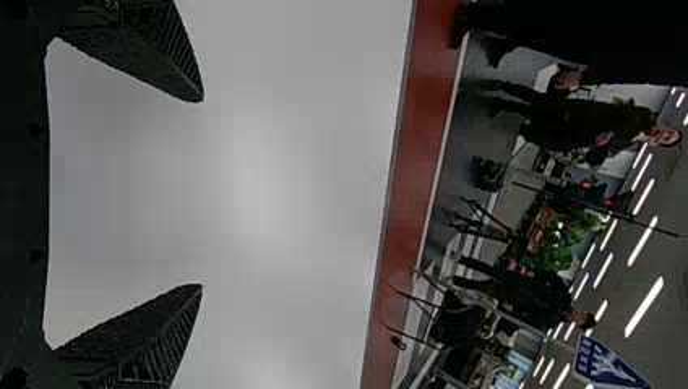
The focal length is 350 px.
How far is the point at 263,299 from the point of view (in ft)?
1.241

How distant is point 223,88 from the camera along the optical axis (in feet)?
0.829

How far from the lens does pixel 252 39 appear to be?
25.8cm

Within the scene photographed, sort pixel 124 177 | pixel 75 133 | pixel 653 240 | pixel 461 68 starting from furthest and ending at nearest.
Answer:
pixel 653 240
pixel 461 68
pixel 124 177
pixel 75 133

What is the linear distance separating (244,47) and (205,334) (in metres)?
0.255

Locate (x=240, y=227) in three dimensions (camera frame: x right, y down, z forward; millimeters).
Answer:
(-93, 31, 315)

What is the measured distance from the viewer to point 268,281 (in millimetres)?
374

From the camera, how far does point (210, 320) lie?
0.324 meters

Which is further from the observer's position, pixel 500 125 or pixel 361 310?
pixel 500 125

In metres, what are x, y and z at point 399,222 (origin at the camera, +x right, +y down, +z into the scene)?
(0.447, 0.241, 2.828)

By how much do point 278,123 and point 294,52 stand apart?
61 millimetres

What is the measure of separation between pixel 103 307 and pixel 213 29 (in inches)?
7.94

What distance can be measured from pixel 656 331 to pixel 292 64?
616.0 centimetres

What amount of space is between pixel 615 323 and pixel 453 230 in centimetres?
382.0

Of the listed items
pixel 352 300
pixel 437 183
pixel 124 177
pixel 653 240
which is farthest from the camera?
pixel 653 240

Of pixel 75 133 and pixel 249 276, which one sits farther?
pixel 249 276

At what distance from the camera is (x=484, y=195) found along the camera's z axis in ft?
16.133

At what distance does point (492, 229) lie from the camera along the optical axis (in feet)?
14.365

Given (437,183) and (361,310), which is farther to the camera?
(437,183)

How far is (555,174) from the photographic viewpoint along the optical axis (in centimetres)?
622.8

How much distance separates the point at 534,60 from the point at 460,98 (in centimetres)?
235.8

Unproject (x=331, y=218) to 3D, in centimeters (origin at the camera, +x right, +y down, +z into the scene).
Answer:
(-1.5, 3.1, 43.3)

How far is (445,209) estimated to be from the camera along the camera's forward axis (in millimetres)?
3676
